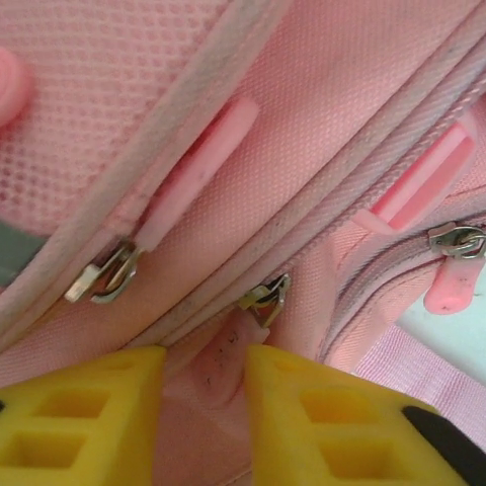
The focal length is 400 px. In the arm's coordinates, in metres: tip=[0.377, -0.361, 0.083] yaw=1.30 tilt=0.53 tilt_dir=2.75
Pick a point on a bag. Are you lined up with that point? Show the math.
Bag: pixel (312, 172)
Where the gripper would land: (202, 364)
Error right in the image ≈ 0.018 m
Error up in the image ≈ 0.042 m
Image right, in the arm's axes = (cos(yaw), sin(yaw)) = (cos(1.30), sin(1.30)) = (0.267, 0.964)
Image up, in the arm's axes = (-sin(yaw), cos(yaw)) = (-0.964, 0.267)
Move = error right × image right + error up × image up = 0.018 × (0.267, 0.964) + 0.042 × (-0.964, 0.267) = (-0.036, 0.029) m
Target = tip + move = (0.377, -0.361) + (-0.036, 0.029) = (0.341, -0.332) m
Length of the move = √((-0.036)² + 0.029²) = 0.046 m
Lined up (within 0.02 m)? 0.046 ≥ 0.02, so no
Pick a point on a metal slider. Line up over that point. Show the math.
Metal slider: pixel (267, 297)
Where the gripper would land: (202, 364)
Error right in the image ≈ 0.014 m
Error up in the image ≈ 0.017 m
Image right, in the arm's axes = (cos(yaw), sin(yaw)) = (cos(1.30), sin(1.30)) = (0.267, 0.964)
Image up, in the arm's axes = (-sin(yaw), cos(yaw)) = (-0.964, 0.267)
Move = error right × image right + error up × image up = 0.014 × (0.267, 0.964) + 0.017 × (-0.964, 0.267) = (-0.013, 0.018) m
Target = tip + move = (0.377, -0.361) + (-0.013, 0.018) = (0.364, -0.343) m
Length of the move = √((-0.013)² + 0.018²) = 0.022 m
Lined up before moving (within 0.02 m)? 0.022 ≥ 0.02, so no
